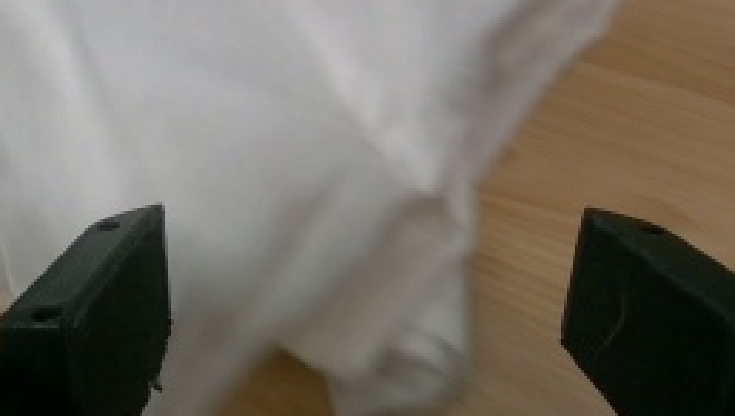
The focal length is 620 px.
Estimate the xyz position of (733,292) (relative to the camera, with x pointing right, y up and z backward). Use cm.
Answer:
(4.1, -1.0, -7.3)

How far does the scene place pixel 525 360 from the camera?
152 millimetres

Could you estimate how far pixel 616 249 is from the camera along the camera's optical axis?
0.088 metres

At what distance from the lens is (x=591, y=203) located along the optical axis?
0.595 feet

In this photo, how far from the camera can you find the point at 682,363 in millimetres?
74

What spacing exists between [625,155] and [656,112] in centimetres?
2.2

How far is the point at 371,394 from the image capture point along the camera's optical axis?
14.2cm

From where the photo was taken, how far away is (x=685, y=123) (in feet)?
0.653

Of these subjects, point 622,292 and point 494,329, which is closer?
point 622,292

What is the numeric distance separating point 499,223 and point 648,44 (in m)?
0.095

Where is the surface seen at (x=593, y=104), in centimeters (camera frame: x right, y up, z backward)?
(7.1, 3.3, -20.4)

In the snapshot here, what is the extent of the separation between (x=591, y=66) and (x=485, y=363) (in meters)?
0.115

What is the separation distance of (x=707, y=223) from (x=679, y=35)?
80mm

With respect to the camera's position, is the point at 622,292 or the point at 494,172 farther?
the point at 494,172

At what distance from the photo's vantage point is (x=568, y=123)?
0.200m

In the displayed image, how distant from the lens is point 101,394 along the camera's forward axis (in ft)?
0.226

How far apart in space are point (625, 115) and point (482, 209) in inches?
2.36

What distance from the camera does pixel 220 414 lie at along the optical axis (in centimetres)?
14.2

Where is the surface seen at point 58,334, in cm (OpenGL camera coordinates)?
(-3.3, -1.4, -6.3)

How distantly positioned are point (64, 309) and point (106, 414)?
0.55 inches
